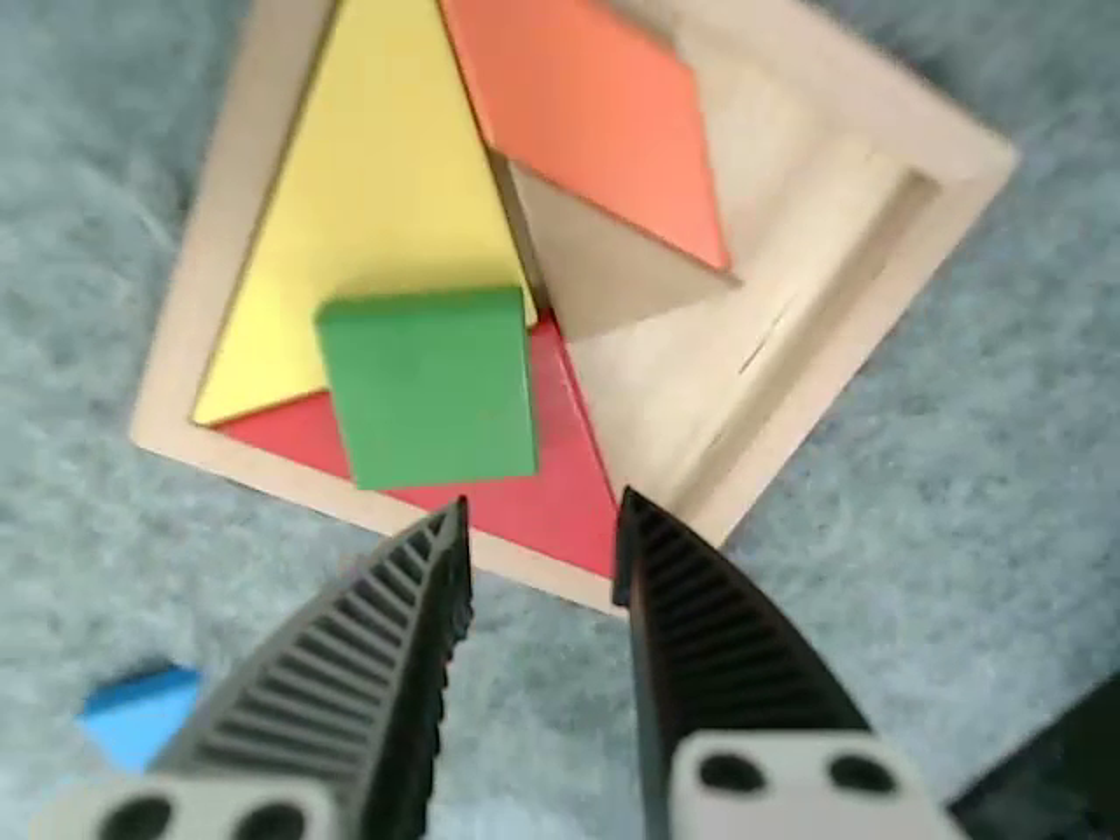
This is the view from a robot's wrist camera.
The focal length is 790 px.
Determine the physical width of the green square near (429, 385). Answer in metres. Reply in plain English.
The green square near (429, 385) measures 0.033 metres across.
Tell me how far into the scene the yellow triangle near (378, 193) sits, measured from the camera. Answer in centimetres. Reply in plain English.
In camera coordinates, the yellow triangle near (378, 193) has a depth of 11.7 centimetres.
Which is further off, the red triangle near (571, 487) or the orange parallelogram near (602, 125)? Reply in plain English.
For the red triangle near (571, 487) versus the orange parallelogram near (602, 125), the deeper object is the red triangle.
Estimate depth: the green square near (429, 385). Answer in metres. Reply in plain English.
The z-distance from the camera to the green square near (429, 385) is 0.133 metres.
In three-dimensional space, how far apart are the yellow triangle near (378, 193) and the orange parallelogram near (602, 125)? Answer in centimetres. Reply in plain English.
The segment joining the yellow triangle near (378, 193) and the orange parallelogram near (602, 125) has a length of 3.4 centimetres.
